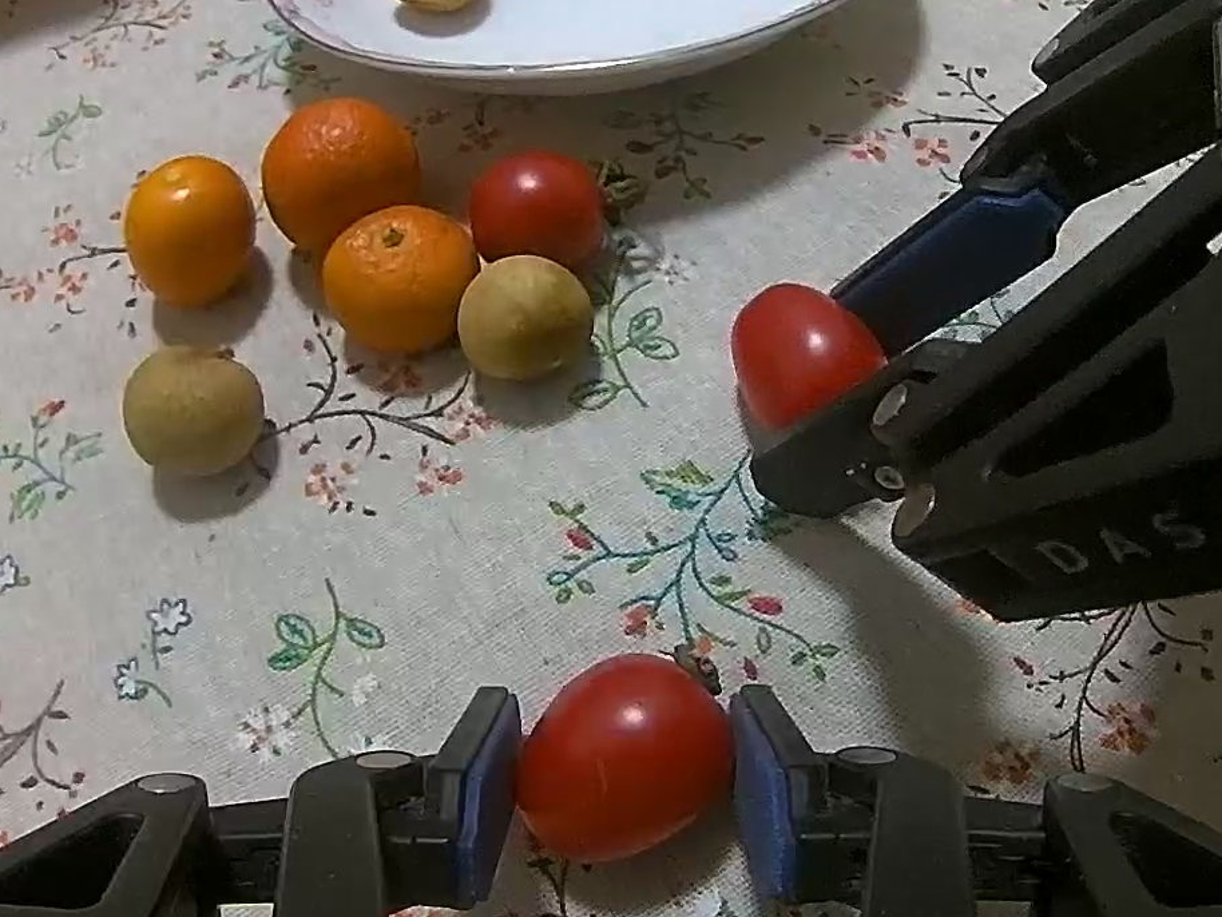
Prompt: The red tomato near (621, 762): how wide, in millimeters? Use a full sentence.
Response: The real width of the red tomato near (621, 762) is roughly 34 mm.

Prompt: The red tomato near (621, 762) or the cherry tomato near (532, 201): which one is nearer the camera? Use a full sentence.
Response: Looking at the red tomato near (621, 762) and the cherry tomato near (532, 201), what sits nearer the lens is the red tomato.

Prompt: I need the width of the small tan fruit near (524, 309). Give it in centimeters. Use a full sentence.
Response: The estimated width of the small tan fruit near (524, 309) is 2.6 cm.

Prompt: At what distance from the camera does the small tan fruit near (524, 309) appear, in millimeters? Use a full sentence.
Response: Looking through the camera, the small tan fruit near (524, 309) is about 186 mm away.

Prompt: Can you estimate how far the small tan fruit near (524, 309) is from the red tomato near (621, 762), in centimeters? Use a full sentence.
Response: Going straight from the red tomato near (621, 762) to the small tan fruit near (524, 309) covers 8.8 cm.

